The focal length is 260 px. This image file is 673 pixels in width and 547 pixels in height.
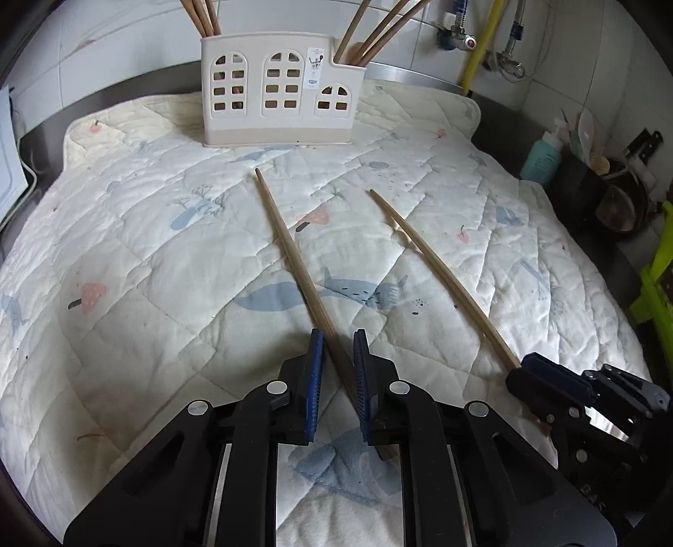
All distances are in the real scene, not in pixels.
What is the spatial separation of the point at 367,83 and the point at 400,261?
332 millimetres

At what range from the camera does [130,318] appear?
0.365 feet

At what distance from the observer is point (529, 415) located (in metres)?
0.104

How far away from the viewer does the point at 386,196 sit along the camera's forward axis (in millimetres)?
226

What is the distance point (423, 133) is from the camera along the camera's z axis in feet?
1.301

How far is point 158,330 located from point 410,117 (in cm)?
46.3

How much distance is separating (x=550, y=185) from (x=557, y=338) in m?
0.386

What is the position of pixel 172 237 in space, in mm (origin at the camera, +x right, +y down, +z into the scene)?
(-119, -25, 157)

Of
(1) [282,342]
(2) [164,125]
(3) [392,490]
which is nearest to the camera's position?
(3) [392,490]

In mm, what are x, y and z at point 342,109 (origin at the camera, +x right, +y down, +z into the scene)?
(4, -196, 268)

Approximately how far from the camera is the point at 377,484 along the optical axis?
0.269 feet

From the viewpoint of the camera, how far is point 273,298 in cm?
13.8

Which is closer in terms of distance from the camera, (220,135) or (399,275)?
(399,275)

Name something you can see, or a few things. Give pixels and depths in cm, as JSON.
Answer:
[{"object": "quilted cloth", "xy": [147, 253], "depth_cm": 14.4}, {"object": "white holder", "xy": [274, 93], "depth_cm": 23.1}]

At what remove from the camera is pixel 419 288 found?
157 mm

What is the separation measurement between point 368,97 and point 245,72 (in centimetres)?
21.5

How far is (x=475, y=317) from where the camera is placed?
0.478ft

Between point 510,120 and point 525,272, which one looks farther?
point 510,120
